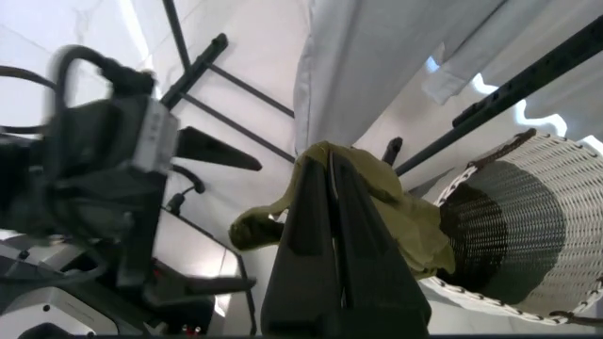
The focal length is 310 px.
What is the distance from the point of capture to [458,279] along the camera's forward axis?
2.865 ft

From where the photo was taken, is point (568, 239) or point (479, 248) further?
point (479, 248)

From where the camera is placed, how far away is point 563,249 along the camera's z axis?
701 millimetres

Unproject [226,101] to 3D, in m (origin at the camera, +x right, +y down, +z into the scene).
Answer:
(-0.239, -0.226, 1.015)

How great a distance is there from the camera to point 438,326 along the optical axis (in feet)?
2.966

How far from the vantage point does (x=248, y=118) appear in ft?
3.313

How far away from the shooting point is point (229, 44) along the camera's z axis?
3.573ft

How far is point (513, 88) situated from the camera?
1.564ft

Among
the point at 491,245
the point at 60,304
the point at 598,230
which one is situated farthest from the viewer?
the point at 491,245

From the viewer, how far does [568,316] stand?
49.5 cm

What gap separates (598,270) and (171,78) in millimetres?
1198

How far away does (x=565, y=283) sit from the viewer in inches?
23.72

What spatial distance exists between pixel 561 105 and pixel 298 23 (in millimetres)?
1043

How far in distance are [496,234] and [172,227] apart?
0.892m

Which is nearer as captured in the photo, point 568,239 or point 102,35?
point 568,239

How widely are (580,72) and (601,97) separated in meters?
0.133

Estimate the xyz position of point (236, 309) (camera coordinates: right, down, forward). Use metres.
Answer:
(-0.125, 0.280, 0.608)

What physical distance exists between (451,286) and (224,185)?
65.0cm

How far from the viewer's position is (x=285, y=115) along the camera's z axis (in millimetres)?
1036

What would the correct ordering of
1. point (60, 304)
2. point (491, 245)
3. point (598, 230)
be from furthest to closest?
point (491, 245) > point (598, 230) > point (60, 304)

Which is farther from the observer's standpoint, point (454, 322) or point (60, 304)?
point (454, 322)

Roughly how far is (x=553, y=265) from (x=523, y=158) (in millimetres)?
251

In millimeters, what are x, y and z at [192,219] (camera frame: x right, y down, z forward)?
(-305, 146, 880)
